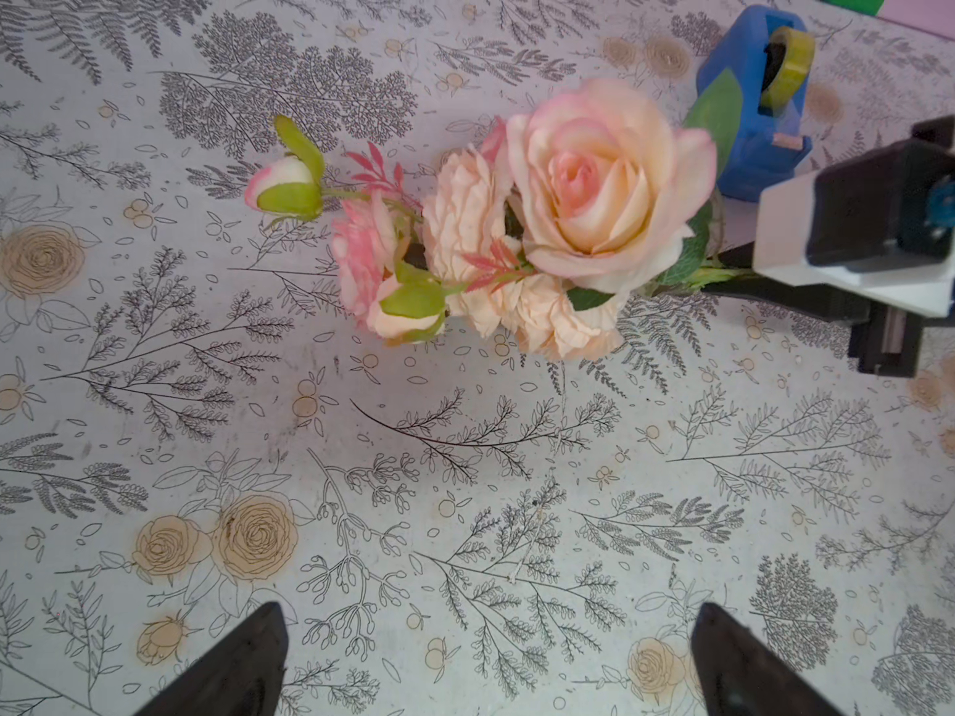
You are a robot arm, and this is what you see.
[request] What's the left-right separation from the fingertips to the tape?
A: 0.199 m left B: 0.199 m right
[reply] B
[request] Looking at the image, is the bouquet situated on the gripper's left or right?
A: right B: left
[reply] A
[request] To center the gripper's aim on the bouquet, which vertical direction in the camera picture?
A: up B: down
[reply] A
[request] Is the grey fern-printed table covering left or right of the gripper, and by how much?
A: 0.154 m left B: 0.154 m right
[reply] A
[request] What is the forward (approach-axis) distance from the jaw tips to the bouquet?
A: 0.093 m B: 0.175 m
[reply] A
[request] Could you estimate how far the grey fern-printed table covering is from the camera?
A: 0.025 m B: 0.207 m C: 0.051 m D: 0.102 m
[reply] B
